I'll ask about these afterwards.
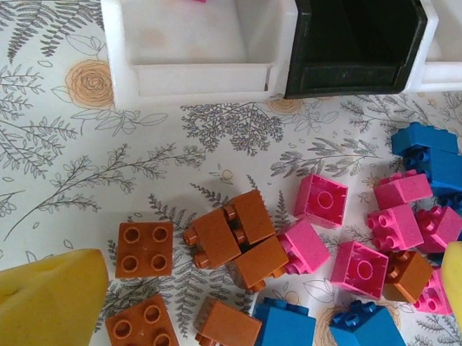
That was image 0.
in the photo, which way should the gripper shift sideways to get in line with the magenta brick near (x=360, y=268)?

right

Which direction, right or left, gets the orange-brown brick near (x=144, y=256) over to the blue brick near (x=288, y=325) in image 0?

right

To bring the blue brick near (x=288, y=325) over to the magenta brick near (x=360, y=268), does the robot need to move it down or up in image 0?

up

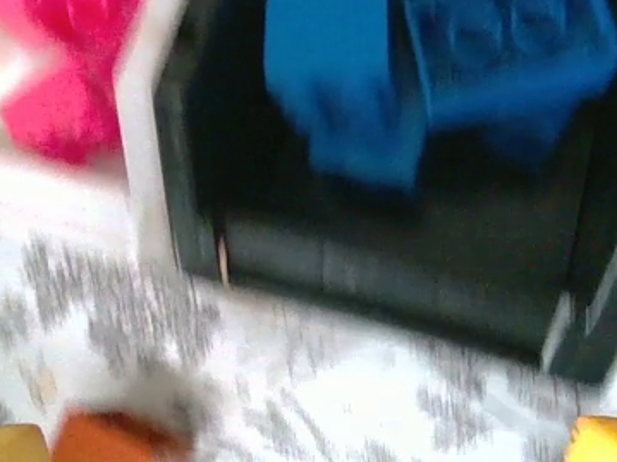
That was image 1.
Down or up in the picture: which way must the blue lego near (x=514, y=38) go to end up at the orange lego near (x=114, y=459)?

down

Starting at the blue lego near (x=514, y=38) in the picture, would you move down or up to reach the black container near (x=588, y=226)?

down

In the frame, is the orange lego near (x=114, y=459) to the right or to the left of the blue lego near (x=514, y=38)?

left

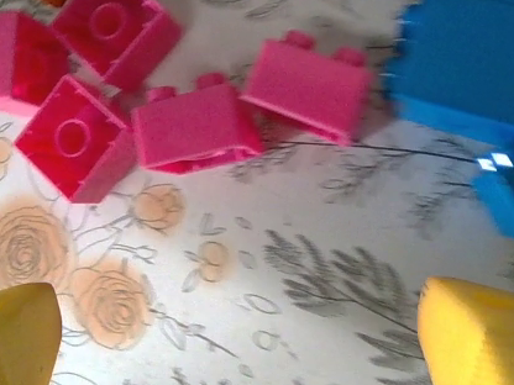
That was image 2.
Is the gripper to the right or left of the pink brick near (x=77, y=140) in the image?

right

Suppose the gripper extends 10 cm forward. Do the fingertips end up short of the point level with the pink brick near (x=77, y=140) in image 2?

no

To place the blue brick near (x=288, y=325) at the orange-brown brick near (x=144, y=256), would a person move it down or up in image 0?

up

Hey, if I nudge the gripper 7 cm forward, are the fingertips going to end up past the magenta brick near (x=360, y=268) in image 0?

no

